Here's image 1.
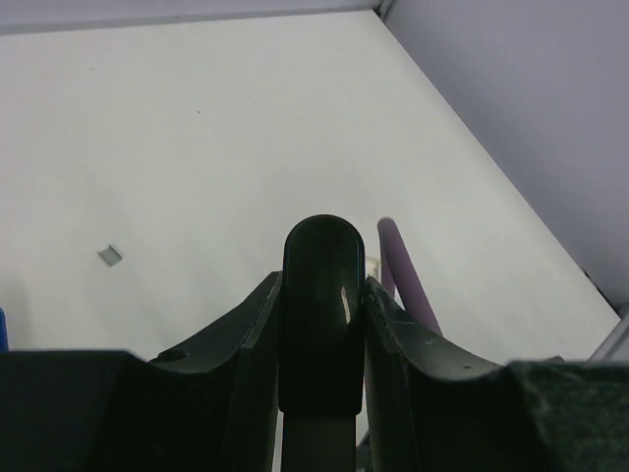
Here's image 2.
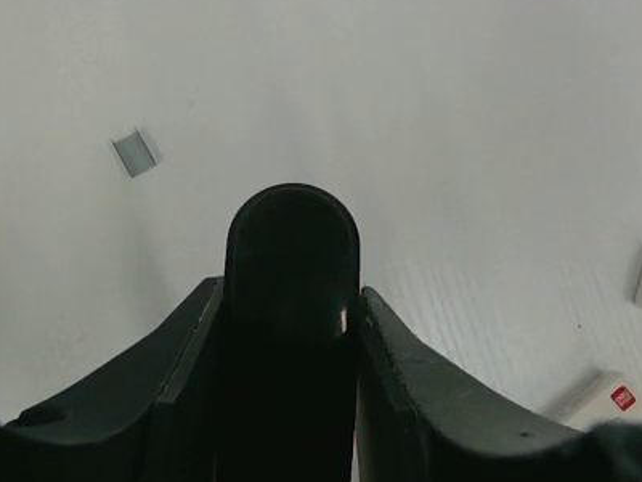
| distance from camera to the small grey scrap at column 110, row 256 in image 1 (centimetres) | 37.3 |
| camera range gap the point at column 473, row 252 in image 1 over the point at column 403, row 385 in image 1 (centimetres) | 47.8 |
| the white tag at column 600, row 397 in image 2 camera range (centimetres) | 28.2 |
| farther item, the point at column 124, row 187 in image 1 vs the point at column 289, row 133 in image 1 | point at column 289, row 133 in image 1 |
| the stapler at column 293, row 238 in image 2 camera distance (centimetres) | 12.5 |
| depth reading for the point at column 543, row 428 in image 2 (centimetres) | 7.2 |
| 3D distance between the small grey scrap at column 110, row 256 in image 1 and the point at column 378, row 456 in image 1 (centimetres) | 35.1 |
